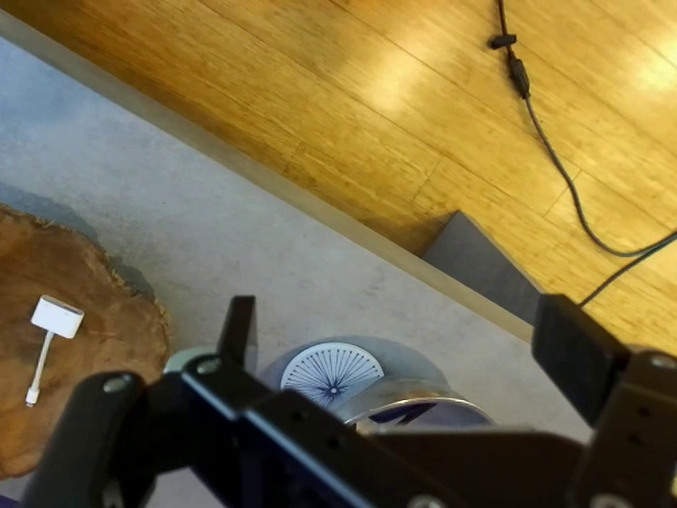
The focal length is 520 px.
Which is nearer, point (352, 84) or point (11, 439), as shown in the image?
point (11, 439)

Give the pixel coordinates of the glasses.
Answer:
[417,413]

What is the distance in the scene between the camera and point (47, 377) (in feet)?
1.520

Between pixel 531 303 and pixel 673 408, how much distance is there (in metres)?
0.852

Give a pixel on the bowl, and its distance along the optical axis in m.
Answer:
(378, 394), 0.438 m

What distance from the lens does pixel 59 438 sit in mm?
88

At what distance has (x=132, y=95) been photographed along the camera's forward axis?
42.2 centimetres

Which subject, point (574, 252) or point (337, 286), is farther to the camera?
point (574, 252)

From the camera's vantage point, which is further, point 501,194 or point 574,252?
point 574,252

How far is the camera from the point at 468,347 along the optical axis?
51.7 centimetres

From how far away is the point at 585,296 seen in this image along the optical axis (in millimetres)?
1471

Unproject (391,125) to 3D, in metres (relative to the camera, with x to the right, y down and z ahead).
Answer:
(0.120, -0.299, 1.216)

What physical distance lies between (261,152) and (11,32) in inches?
32.83

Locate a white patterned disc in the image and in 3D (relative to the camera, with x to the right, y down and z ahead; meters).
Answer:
(330, 370), at (-0.008, 0.113, 0.503)

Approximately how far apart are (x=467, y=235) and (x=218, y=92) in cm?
65.3

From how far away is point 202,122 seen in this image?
1.161m

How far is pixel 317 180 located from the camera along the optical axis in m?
1.245

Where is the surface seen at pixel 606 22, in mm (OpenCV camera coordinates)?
(584, -506, 1186)

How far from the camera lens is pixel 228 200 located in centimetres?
43.1

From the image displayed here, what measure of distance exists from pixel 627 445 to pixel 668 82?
142.9 centimetres
